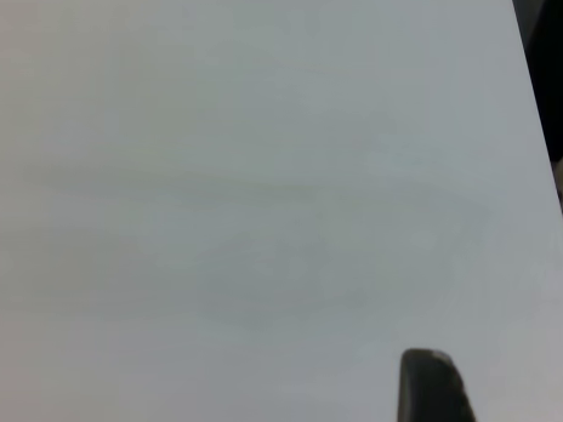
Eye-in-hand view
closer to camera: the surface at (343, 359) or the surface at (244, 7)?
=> the surface at (343, 359)
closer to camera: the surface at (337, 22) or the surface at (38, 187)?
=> the surface at (38, 187)
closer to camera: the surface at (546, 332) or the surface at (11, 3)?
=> the surface at (546, 332)
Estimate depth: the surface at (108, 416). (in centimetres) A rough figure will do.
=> 45 cm
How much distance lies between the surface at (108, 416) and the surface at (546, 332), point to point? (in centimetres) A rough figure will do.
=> 29 cm
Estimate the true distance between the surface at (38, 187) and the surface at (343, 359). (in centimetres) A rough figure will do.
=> 24 cm
